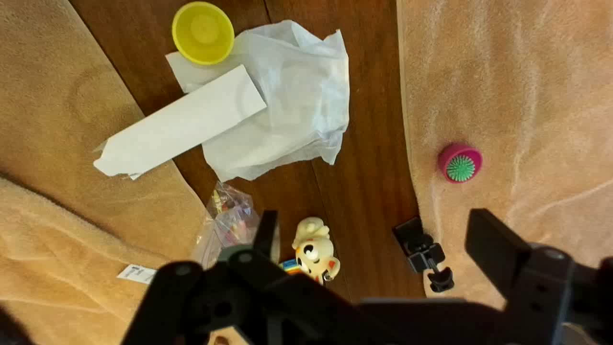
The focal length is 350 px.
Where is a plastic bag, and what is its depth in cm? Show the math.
Location: (297, 63)
Edges: (249, 30), (286, 163)
Apparent span = √((286 − 249)² + (163 − 30)²) = 138 px
Actual span ≈ 17.5 cm
Distance from the camera = focal length × actual span ÷ apparent span = 350 × 17.5 ÷ 138 = 44.4 cm
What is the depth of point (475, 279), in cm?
72.0
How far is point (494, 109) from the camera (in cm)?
49.8
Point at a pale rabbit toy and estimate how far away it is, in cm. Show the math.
Location: (320, 265)
Edges: (304, 218), (324, 280)
Apparent span = √((324 − 304)² + (280 − 218)²) = 65 px
Actual span ≈ 9.5 cm
Distance from the camera = focal length × actual span ÷ apparent span = 350 × 9.5 ÷ 65 = 51.2 cm
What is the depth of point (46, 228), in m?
0.47
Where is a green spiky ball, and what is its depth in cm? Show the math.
Location: (460, 168)
Edges: (453, 180), (468, 157)
Apparent span = √((468 − 453)² + (180 − 157)²) = 27 px
Actual span ≈ 3.9 cm
Distance from the camera = focal length × actual span ÷ apparent span = 350 × 3.9 ÷ 27 = 50.6 cm
